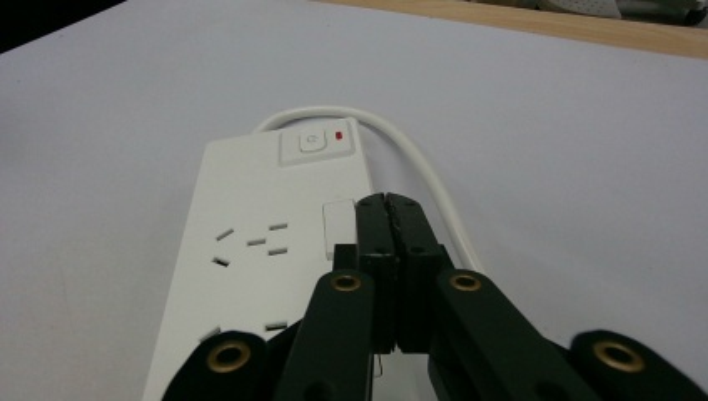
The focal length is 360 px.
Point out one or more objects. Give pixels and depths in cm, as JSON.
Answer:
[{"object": "white plug", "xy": [339, 226], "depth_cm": 14.8}, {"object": "red light", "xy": [339, 134], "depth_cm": 18.6}, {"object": "strip", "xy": [252, 243], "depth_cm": 14.8}]

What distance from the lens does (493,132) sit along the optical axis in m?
0.215

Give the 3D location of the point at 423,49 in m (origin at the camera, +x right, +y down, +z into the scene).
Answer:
(0.057, -0.123, 0.294)

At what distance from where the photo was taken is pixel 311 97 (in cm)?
26.4

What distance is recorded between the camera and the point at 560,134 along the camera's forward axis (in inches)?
8.14

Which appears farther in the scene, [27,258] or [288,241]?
[27,258]

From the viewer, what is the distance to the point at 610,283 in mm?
145

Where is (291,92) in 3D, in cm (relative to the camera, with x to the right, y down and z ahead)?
(-4.6, -8.0, 27.2)

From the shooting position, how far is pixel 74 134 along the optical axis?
0.270 meters

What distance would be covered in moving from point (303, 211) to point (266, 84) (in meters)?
0.167

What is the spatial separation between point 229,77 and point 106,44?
19.6 centimetres

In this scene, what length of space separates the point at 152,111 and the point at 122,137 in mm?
33

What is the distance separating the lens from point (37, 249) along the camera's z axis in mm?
194

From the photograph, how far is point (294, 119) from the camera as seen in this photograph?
0.244 meters

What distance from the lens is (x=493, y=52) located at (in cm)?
27.7

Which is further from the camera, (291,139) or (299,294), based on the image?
(291,139)

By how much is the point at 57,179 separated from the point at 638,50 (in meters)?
0.406

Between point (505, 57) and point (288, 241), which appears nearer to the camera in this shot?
point (288, 241)
